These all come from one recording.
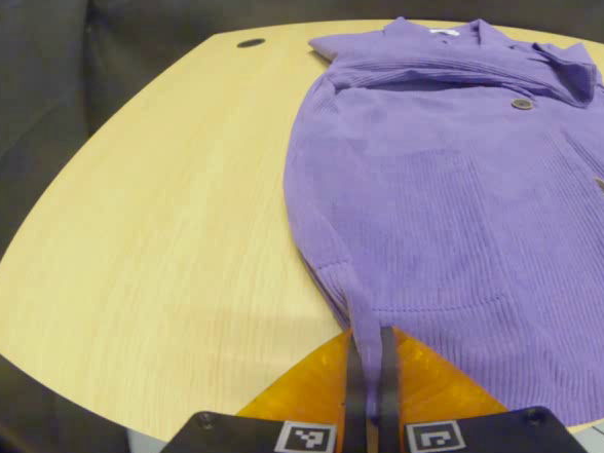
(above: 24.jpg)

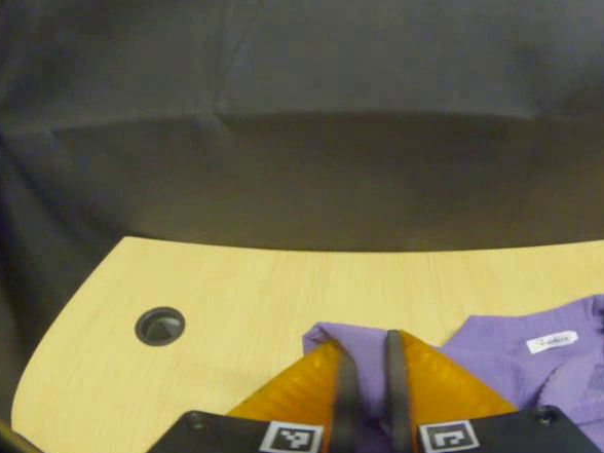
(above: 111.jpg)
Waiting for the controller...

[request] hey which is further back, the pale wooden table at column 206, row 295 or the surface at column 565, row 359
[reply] The pale wooden table at column 206, row 295.
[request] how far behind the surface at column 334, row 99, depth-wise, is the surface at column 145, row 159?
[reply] ~0.090 m.
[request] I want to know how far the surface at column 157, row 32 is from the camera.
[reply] ~0.275 m.
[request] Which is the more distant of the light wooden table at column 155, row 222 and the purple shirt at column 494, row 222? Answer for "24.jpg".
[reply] The light wooden table.
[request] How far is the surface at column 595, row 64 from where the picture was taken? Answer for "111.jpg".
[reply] ~0.189 m.
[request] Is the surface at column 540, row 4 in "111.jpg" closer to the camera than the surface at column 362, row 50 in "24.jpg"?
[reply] Yes.
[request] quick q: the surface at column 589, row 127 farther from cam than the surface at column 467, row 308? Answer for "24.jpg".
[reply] Yes.
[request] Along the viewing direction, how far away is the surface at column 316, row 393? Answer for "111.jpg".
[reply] ~0.098 m.
